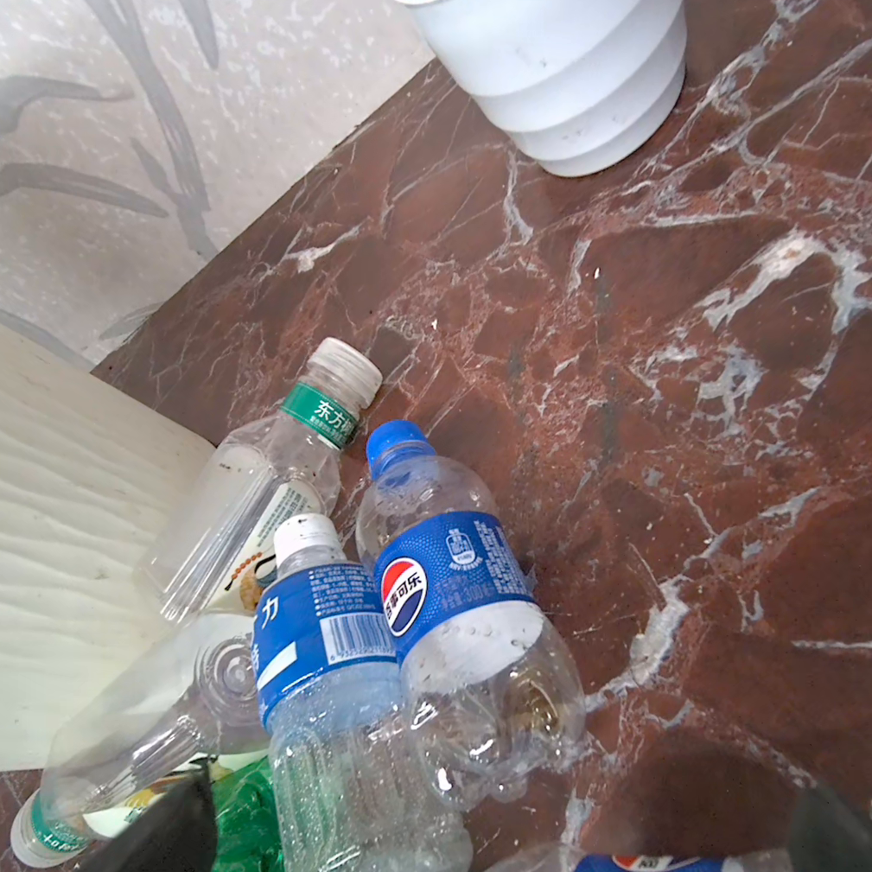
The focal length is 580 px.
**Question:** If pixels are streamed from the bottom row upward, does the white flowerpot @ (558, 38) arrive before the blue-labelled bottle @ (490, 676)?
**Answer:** no

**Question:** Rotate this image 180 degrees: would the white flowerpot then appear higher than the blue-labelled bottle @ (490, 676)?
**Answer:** no

